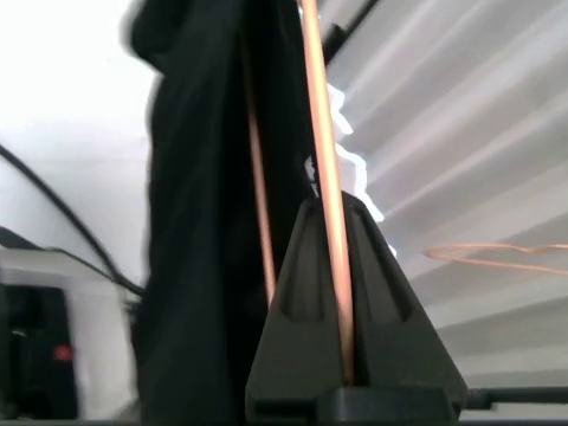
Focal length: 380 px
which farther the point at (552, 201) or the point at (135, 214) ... the point at (135, 214)
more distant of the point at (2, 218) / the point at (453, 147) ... the point at (453, 147)
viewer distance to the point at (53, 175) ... 1139 millimeters
